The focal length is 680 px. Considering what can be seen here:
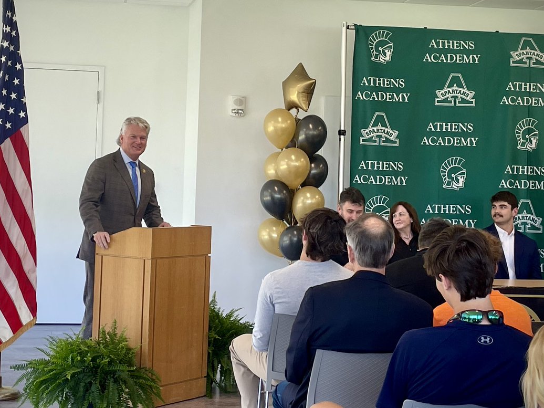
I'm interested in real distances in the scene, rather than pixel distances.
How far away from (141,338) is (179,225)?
10.9 feet

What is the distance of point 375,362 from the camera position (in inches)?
97.5

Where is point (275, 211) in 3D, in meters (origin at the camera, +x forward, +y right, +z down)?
(6.18, 0.03, 0.07)

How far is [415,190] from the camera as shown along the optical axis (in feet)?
22.5

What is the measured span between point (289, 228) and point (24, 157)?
240cm

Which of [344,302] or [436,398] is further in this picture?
[344,302]

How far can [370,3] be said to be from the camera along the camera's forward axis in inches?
275

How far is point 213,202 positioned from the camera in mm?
6663

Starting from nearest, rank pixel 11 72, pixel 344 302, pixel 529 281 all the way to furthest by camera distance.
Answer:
1. pixel 344 302
2. pixel 11 72
3. pixel 529 281

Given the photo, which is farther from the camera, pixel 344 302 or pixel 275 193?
pixel 275 193

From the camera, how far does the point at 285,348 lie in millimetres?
3273

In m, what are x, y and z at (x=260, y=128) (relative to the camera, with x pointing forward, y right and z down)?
(6.77, -0.11, -0.76)

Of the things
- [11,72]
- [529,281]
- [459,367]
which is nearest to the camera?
[459,367]

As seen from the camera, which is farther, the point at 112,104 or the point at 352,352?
the point at 112,104

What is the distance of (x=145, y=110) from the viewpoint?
7209 millimetres

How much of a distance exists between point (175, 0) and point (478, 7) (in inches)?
125

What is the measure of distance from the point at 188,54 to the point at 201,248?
340 centimetres

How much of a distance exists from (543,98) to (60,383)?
5546 mm

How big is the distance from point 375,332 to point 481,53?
514cm

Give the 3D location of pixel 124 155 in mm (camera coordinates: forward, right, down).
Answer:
(4780, -1045, -346)

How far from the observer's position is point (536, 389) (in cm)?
150

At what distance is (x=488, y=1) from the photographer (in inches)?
274

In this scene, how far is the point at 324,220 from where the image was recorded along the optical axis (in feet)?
10.6
